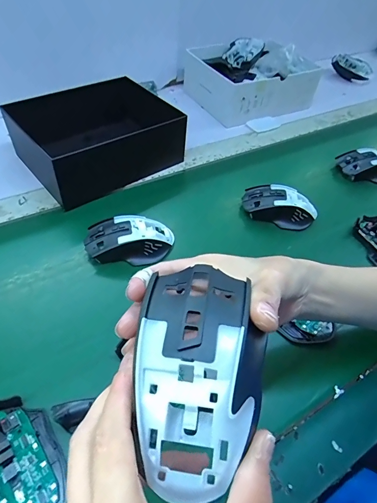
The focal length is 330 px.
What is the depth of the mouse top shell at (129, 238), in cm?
44.3
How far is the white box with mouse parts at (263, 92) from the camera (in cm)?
75.0
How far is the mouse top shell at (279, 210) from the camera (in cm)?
50.9
